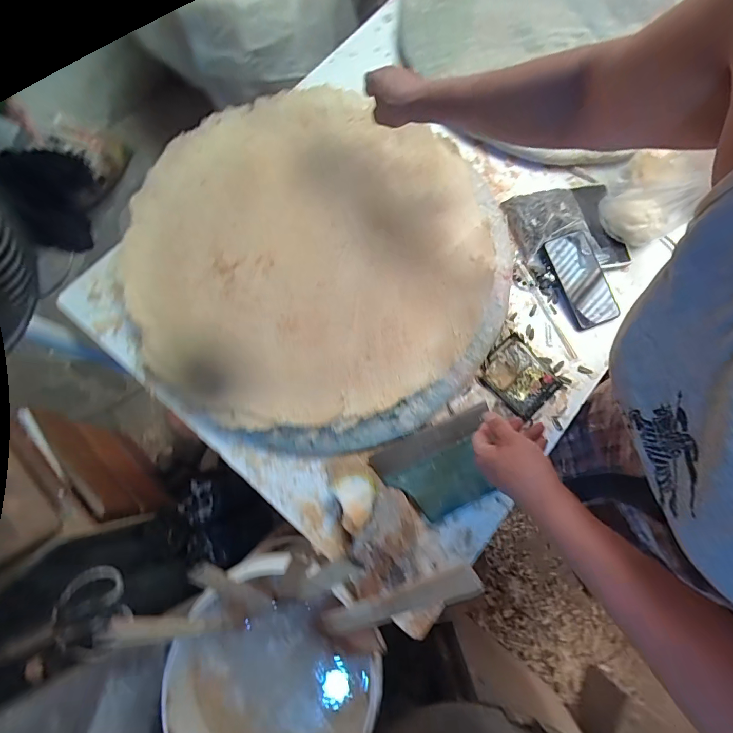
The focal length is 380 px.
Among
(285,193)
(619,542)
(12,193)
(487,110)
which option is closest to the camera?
(619,542)

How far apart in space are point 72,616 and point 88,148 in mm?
1538

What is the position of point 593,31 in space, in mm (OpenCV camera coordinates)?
(474, -699, 784)

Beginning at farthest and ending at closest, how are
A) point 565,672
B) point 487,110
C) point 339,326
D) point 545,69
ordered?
1. point 565,672
2. point 339,326
3. point 487,110
4. point 545,69

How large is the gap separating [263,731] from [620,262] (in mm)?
912

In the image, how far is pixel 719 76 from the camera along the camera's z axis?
0.238 meters

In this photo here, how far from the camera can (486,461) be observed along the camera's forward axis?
392 mm

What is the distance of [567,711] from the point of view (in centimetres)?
103.2

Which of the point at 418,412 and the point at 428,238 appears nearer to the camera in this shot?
the point at 418,412

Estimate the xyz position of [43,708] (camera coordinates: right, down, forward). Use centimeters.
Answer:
(-38.2, 40.5, 44.5)

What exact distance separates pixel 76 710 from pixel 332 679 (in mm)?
337

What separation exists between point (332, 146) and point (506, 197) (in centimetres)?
32.7

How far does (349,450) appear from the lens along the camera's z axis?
57.2 cm

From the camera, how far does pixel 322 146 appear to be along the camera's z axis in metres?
0.680

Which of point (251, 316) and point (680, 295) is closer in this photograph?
point (680, 295)

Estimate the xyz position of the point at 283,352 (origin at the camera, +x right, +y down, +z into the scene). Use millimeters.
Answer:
(-132, -22, 594)

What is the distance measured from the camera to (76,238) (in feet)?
4.764

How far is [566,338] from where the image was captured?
2.032 ft

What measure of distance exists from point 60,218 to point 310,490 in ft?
5.029

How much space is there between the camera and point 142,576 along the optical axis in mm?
724

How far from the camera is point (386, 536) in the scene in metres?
0.535

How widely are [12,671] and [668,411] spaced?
819 millimetres

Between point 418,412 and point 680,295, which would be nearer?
point 680,295
